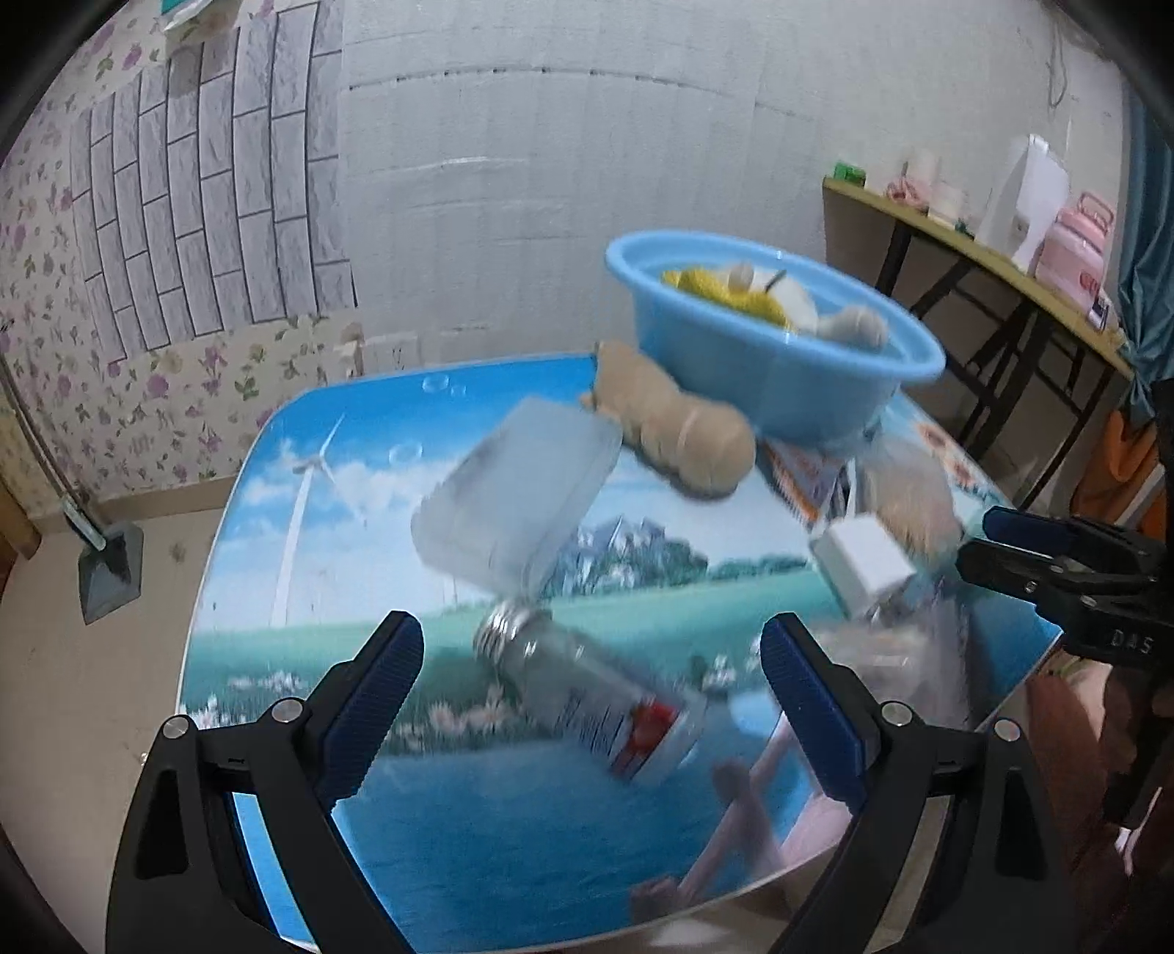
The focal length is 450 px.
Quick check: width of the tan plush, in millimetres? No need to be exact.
40 mm.
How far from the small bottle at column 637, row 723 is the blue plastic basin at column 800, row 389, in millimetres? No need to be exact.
186 mm.
